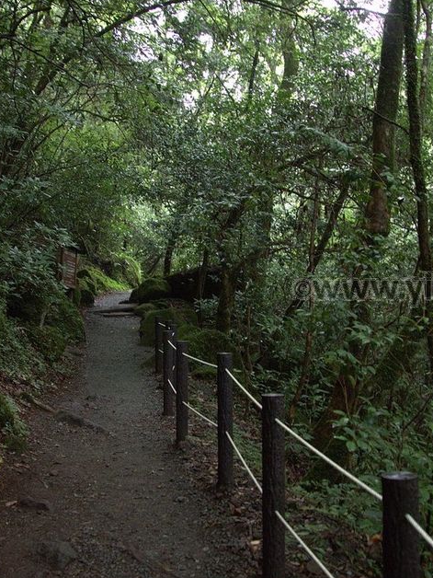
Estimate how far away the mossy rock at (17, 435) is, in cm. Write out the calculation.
Edges: (17, 419), (17, 451)
True span ≈ 35.6 cm
Span in the image = 451 - 419 = 32 px
Focal length ≈ 600 px
Distance = focal length × true span / span in the image = 600 × 35.6 / 32 = 667.5 cm
